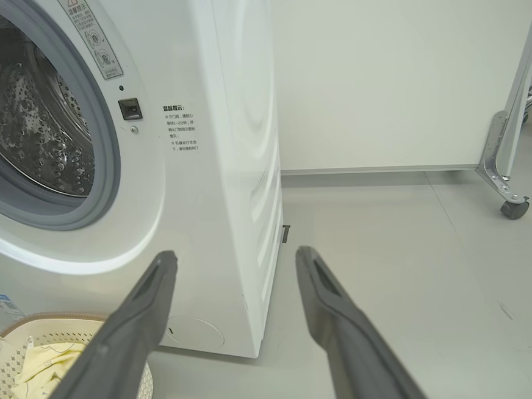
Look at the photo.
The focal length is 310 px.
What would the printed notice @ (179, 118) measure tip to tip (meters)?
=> 0.045 m
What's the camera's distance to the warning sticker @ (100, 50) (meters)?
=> 0.288 m
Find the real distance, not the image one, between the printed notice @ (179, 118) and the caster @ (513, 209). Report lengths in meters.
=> 0.878 m
